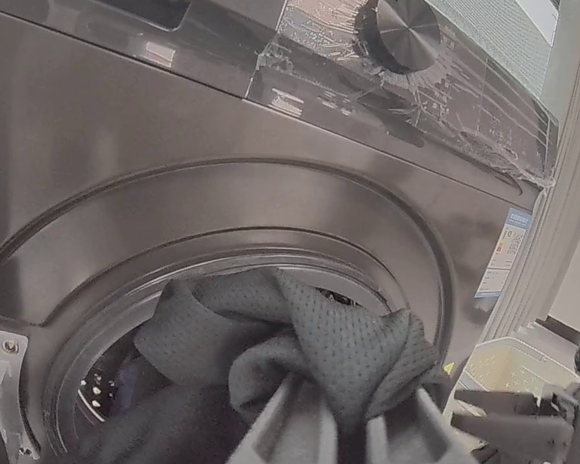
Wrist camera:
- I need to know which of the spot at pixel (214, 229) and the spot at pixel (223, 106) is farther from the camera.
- The spot at pixel (214, 229).
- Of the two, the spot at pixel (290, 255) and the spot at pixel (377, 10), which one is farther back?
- The spot at pixel (290, 255).
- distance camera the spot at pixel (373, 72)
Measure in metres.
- 0.190 m.
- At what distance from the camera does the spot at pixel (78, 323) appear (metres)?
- 0.202 m.
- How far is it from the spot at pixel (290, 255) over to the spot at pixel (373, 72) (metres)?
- 0.134 m.
